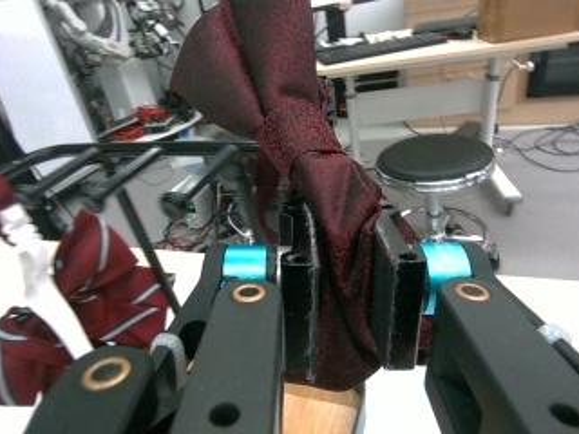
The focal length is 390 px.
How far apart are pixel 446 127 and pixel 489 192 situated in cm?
76.2

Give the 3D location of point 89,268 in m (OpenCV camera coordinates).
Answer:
(-0.139, 0.036, 0.275)

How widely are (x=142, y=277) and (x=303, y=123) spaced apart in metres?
0.249

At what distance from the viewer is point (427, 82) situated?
1.916 meters

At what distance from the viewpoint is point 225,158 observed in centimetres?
17.8

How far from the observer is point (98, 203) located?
171 millimetres

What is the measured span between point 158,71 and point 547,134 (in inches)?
111.32

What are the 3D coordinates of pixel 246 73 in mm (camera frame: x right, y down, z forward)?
(-12, -40, 110)

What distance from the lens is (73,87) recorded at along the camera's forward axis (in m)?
2.219

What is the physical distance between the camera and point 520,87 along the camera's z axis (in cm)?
211.4

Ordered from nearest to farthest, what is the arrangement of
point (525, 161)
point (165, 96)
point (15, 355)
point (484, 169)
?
point (15, 355) → point (484, 169) → point (525, 161) → point (165, 96)

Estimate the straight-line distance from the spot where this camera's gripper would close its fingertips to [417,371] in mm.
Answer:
213

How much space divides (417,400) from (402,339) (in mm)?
216

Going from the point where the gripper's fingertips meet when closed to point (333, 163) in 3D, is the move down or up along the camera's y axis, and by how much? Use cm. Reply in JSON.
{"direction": "up", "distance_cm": 2.0}

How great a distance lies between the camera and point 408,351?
3.26 inches

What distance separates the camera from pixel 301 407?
0.262m

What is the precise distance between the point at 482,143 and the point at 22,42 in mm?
2134

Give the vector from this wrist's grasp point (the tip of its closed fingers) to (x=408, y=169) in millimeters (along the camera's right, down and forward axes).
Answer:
(308, -135, 939)

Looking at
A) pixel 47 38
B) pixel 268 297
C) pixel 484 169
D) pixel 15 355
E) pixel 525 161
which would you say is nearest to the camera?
pixel 268 297

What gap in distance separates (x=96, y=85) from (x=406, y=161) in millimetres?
2558

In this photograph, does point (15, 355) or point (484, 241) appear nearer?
point (15, 355)

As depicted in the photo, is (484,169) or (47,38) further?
(47,38)

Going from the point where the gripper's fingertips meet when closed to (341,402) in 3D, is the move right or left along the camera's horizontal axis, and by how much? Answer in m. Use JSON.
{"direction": "right", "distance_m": 0.024}

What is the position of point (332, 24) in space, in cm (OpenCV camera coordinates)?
(17.4, -78.5, 159.2)

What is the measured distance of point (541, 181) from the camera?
1688 millimetres

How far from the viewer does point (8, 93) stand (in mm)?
1890

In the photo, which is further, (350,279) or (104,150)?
(104,150)
